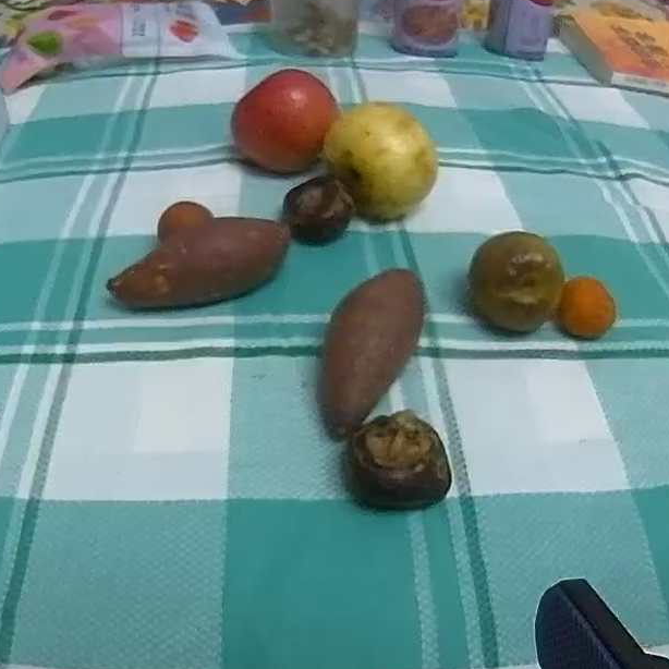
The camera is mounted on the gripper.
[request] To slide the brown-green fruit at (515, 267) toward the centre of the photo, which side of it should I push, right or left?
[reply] Right
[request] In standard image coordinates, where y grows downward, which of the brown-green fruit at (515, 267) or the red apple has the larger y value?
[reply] The brown-green fruit
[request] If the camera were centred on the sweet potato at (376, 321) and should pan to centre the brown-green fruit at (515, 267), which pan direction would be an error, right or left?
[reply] Left
